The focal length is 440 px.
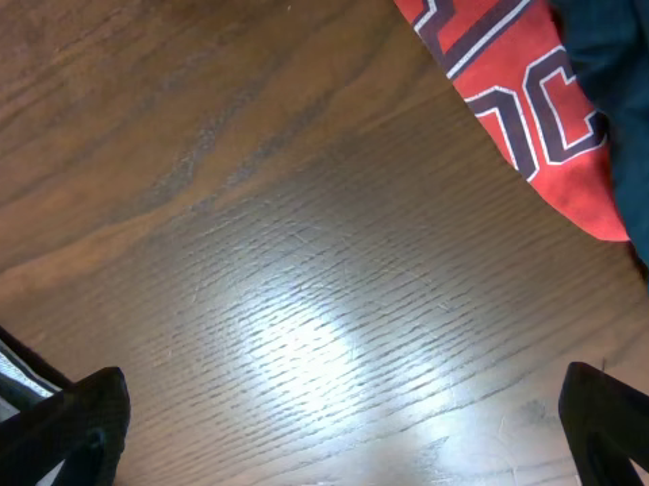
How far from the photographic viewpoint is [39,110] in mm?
200

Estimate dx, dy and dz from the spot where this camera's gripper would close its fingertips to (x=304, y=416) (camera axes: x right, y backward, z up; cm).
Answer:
(-1.4, -15.6, -6.5)

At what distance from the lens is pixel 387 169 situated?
20.6cm

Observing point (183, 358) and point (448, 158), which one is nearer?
point (448, 158)

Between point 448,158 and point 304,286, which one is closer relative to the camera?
point 448,158

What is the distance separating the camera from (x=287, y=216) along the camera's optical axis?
0.214 meters

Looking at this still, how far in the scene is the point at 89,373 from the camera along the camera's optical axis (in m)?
0.244

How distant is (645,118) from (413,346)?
0.148m

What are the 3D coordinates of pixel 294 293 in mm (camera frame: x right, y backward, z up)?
(-15, -227, -26)

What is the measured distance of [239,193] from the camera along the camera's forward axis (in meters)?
0.211

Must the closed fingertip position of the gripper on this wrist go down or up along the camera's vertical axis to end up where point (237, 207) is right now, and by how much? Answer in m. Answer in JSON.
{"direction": "up", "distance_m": 0.052}

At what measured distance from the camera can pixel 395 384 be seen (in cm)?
24.3

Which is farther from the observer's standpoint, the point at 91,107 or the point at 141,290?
the point at 141,290

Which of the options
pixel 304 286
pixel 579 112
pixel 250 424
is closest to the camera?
pixel 579 112

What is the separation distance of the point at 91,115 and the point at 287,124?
88 millimetres

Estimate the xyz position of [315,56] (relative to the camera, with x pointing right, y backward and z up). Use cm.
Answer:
(-0.4, -19.0, 8.1)

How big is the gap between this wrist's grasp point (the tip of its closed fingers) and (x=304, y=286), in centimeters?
13.2

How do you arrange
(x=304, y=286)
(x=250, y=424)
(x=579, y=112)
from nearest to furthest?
1. (x=579, y=112)
2. (x=304, y=286)
3. (x=250, y=424)

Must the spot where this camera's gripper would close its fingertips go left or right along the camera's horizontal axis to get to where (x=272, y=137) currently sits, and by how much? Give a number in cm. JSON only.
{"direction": "left", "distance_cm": 2.7}

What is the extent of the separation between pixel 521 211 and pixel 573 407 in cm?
14.3

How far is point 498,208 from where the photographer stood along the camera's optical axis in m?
0.211

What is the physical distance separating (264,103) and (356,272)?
9.2 cm

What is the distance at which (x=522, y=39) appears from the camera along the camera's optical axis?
6.91 inches

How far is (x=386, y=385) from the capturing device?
0.800ft

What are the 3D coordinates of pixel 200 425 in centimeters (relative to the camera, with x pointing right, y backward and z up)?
(-7.1, -25.4, -10.5)

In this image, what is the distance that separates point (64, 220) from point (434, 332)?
0.640 feet

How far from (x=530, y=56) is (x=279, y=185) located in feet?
0.402
